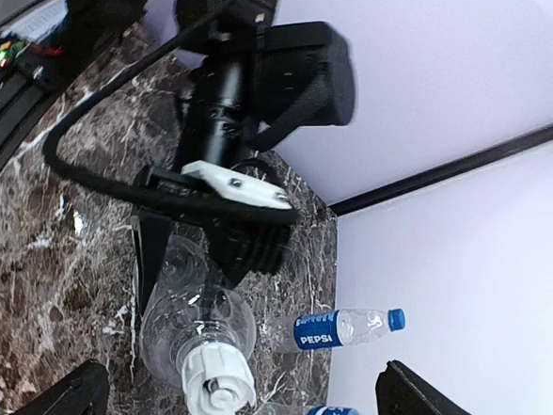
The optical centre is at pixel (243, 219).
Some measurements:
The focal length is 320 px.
Q1. position of the blue-labelled bottle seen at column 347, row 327 wrt camera, x right, y down, z forward, units cm?
A1. [14.7, 15.1, 42.2]

